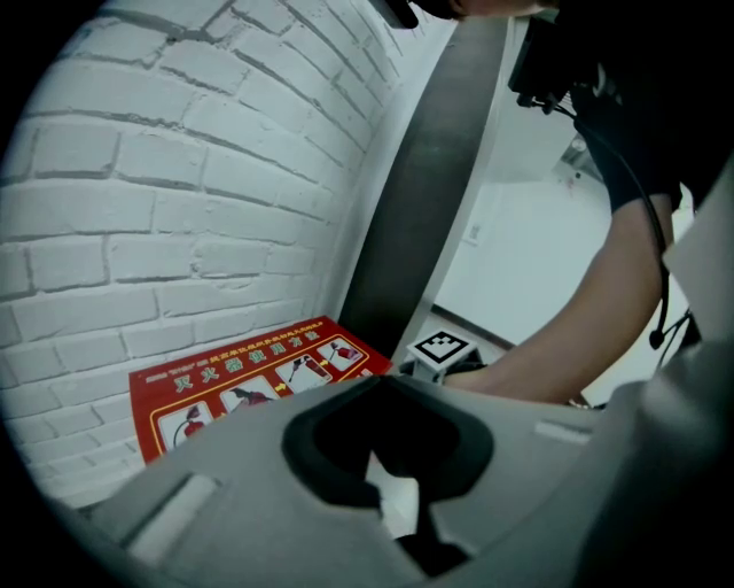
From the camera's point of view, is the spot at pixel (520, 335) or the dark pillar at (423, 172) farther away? spot at pixel (520, 335)
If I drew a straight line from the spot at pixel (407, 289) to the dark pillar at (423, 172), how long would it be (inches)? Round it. 12
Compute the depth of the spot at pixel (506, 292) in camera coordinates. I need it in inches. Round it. 96
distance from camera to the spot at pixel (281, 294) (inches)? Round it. 14
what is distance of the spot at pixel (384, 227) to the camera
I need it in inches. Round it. 17
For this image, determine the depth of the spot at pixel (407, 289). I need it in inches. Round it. 16
